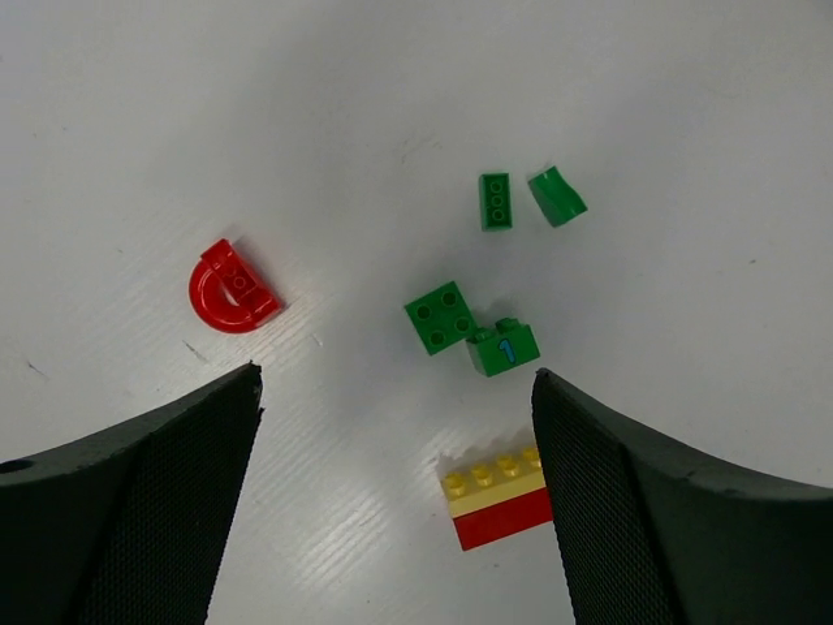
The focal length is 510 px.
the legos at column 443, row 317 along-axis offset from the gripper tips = 0.098 m
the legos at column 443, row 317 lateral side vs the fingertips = Right
